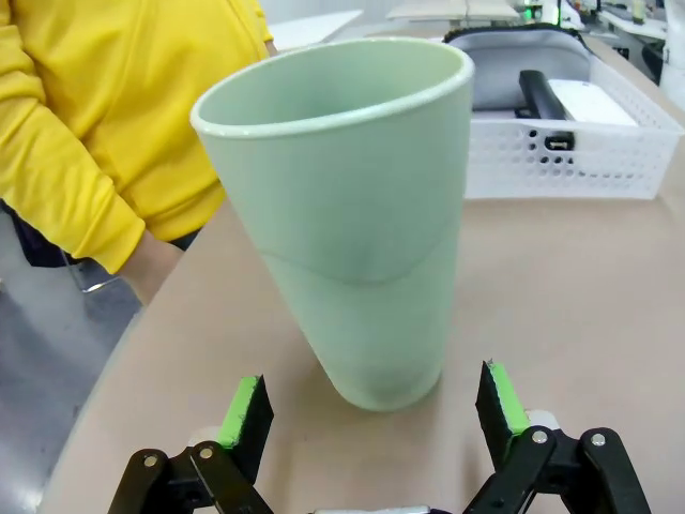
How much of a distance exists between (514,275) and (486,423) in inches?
5.89

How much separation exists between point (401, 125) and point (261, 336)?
0.20 meters

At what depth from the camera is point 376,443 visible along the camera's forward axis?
7.27 inches

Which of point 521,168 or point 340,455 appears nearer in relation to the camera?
point 340,455

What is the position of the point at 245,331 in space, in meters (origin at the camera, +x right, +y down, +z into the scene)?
(-0.066, 0.047, 0.255)

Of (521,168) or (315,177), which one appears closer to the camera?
(315,177)

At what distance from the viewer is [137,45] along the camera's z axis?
32.6 cm

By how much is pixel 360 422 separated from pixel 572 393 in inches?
4.65

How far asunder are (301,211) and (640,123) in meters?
0.36

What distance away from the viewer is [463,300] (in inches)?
9.46

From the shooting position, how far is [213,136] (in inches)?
3.46

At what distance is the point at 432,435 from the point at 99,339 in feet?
5.37

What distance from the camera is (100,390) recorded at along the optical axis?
235mm

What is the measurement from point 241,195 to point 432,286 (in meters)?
0.07

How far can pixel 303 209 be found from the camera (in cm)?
9.3

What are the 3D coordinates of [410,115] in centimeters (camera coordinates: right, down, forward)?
(1.5, -3.3, 8.1)

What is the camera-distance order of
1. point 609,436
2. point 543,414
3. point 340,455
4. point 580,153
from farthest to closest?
1. point 580,153
2. point 340,455
3. point 543,414
4. point 609,436

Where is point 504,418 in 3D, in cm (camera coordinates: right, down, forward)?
(4.8, 4.6, 10.2)

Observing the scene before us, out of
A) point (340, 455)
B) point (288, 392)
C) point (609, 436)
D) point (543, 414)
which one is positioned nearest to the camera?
point (609, 436)

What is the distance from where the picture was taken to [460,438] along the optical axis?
0.18 metres

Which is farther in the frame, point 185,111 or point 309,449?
point 185,111

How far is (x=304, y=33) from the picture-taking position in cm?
104.7

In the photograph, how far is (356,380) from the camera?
6.69 inches
